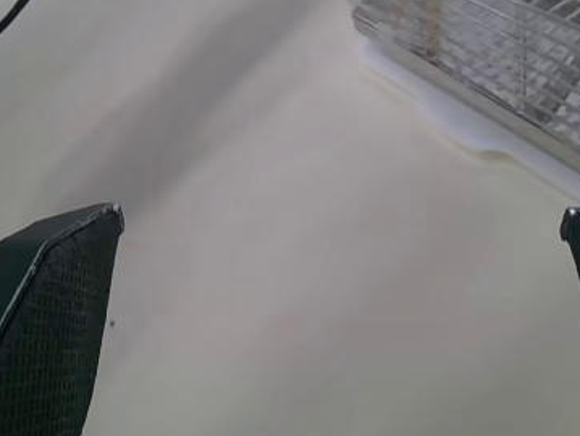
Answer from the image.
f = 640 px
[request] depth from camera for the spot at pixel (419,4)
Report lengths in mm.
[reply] The depth is 337mm.
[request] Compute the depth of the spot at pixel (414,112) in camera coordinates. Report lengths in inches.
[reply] About 13.8in from the camera.
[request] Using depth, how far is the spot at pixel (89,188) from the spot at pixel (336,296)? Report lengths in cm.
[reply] Close to 17.7cm.
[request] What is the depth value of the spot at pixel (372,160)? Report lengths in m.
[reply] Maybe 0.337m.
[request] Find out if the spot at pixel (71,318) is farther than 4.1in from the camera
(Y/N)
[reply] N
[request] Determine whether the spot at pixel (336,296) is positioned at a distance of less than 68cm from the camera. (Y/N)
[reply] Y
